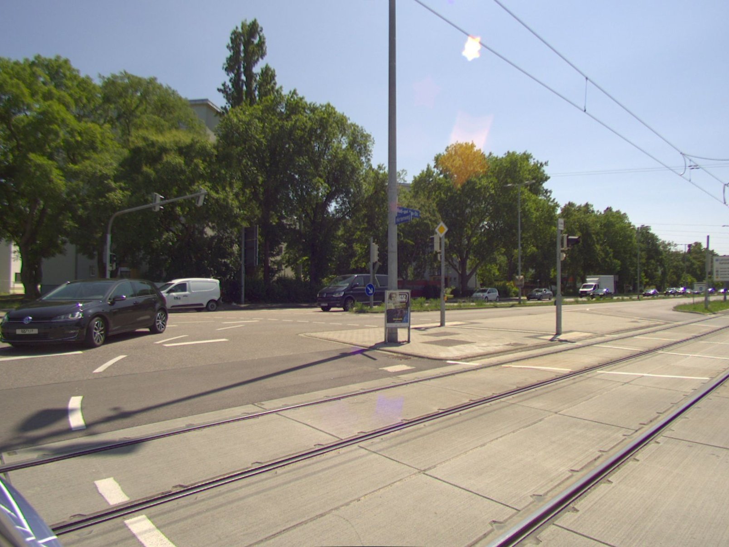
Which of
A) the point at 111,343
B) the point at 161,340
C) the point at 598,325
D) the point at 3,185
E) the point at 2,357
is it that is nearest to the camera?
the point at 2,357

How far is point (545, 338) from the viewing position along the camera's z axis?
1279 centimetres

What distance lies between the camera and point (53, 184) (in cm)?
2775

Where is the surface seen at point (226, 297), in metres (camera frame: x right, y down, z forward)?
(-7.68, 1.29, 25.38)

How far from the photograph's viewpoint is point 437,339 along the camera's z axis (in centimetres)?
1208

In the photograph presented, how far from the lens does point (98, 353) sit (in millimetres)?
9070

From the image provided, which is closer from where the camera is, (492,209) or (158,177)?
(158,177)

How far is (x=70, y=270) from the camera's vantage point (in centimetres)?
5429

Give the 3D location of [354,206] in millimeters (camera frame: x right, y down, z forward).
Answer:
(-848, -5622, 39425)

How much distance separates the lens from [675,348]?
10.9 m

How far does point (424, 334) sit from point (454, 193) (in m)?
41.0

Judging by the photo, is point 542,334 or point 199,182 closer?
point 542,334

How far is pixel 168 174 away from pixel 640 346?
26.0 m

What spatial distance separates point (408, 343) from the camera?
11020mm

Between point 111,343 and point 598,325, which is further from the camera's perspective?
point 598,325

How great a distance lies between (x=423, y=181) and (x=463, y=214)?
6216 mm

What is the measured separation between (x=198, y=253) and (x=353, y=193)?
502 inches

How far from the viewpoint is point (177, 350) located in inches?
379

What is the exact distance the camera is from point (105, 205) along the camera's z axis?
26458 mm

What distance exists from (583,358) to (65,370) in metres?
9.72

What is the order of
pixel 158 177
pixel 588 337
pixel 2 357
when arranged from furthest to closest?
pixel 158 177
pixel 588 337
pixel 2 357

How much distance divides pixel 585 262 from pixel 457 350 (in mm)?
78450

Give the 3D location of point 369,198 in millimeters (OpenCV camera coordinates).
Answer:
(465, -6060, 37620)
